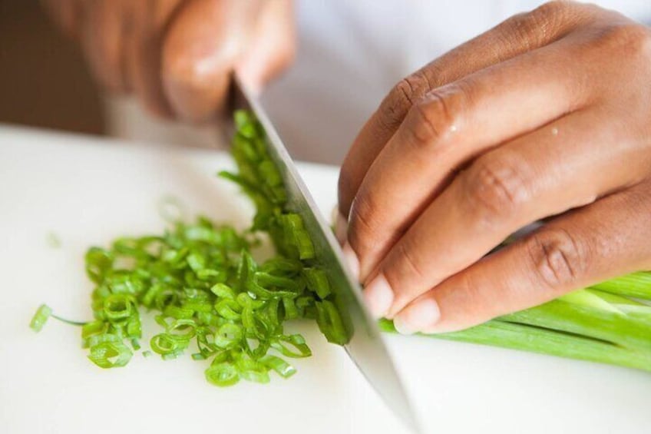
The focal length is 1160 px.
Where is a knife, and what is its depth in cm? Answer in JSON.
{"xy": [335, 273], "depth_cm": 45.0}
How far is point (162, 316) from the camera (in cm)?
49.1
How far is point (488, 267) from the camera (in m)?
0.443
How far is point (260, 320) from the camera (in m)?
0.474
